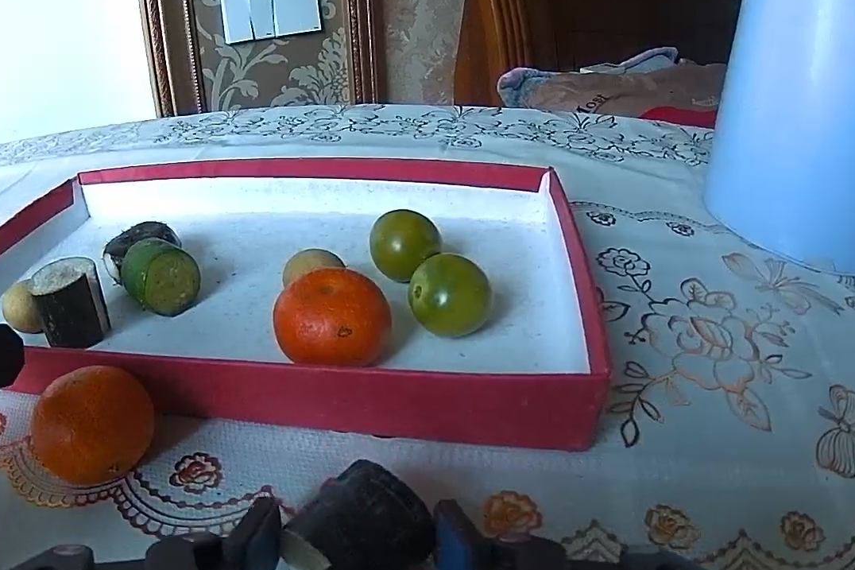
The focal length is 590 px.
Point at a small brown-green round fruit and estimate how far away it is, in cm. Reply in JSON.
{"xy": [404, 238], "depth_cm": 26.4}
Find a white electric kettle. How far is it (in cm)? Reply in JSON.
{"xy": [810, 169], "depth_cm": 27.3}
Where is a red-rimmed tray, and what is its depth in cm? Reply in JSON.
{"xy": [527, 381], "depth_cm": 17.4}
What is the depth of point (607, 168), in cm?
41.4
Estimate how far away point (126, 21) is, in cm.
75.6
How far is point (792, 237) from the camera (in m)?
0.297
